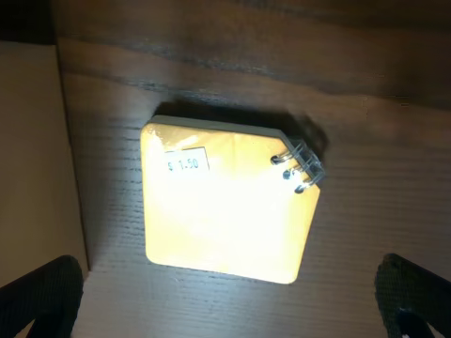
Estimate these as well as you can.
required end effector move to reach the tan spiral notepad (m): 0.003 right; 0.003 up; 0.050 forward
